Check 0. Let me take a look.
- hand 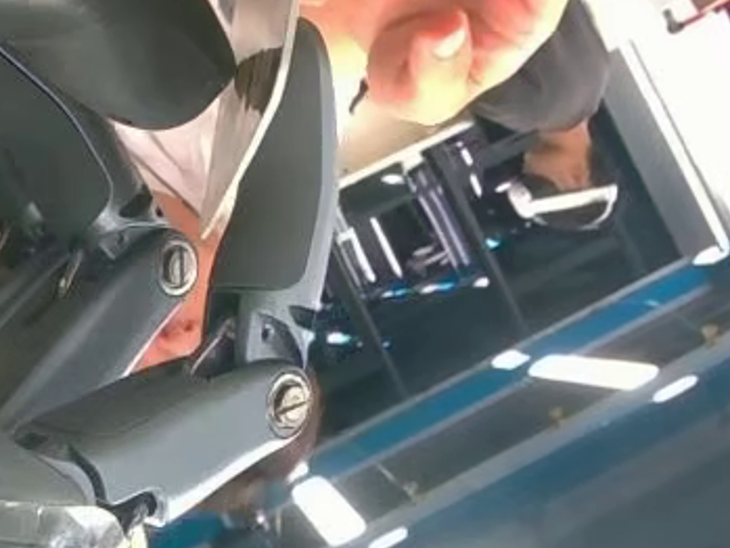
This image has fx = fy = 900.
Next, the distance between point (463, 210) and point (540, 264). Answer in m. 0.63 m
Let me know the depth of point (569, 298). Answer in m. 6.23 m
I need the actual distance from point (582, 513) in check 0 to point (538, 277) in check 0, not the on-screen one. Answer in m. 2.53 m
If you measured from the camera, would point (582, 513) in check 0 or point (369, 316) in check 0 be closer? Point (582, 513) in check 0
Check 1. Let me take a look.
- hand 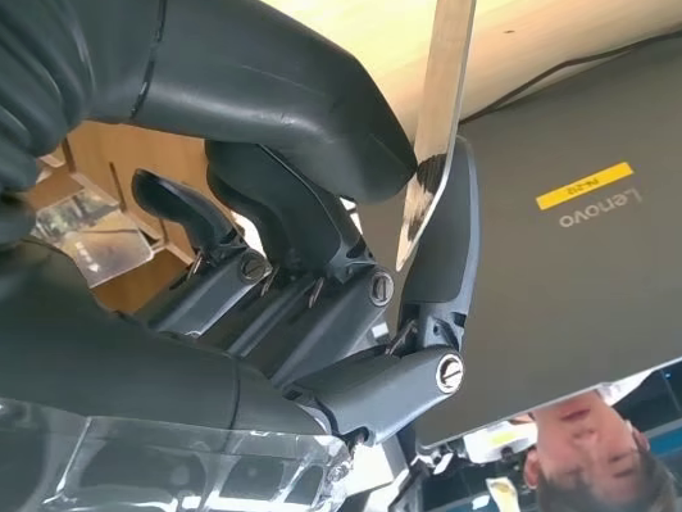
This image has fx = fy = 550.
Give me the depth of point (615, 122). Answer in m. 0.40 m
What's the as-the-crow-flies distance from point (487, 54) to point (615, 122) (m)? 0.12 m
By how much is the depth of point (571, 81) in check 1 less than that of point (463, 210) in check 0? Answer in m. 5.77 m
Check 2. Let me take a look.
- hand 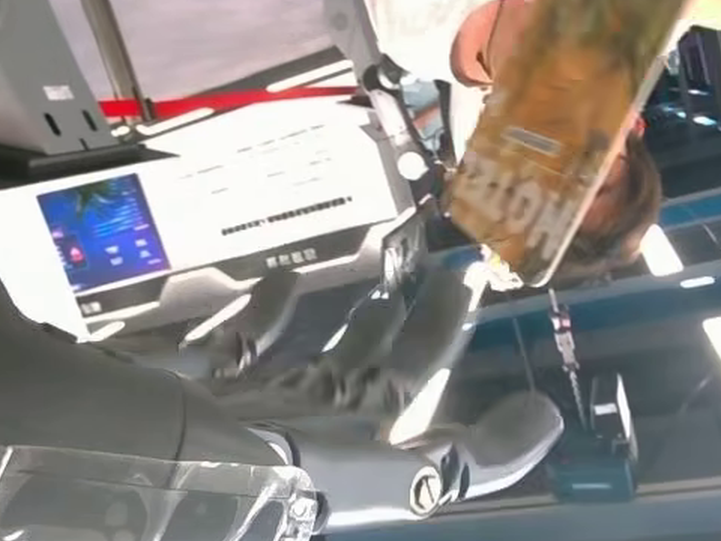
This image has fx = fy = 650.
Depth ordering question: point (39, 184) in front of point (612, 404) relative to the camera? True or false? True
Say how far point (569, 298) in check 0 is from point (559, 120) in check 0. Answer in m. 4.29 m
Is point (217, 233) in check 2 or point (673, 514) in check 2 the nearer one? Point (673, 514) in check 2
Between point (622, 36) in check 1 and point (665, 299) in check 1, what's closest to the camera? Point (665, 299) in check 1
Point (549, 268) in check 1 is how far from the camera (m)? 0.38 m
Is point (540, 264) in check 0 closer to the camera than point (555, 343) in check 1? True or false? False
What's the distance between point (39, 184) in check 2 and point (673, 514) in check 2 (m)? 2.05 m
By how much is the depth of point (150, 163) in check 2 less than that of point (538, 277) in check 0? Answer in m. 4.87 m
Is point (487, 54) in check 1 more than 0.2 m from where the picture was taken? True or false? True
